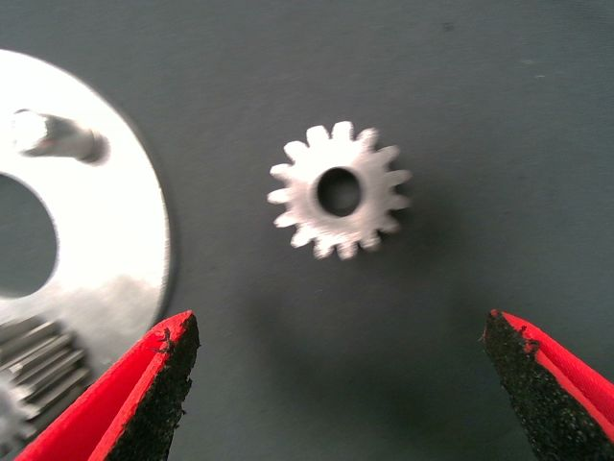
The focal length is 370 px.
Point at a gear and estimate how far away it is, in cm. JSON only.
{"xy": [355, 156], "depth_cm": 11.1}
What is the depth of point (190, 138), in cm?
13.8
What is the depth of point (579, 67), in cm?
12.3
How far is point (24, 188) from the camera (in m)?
0.144
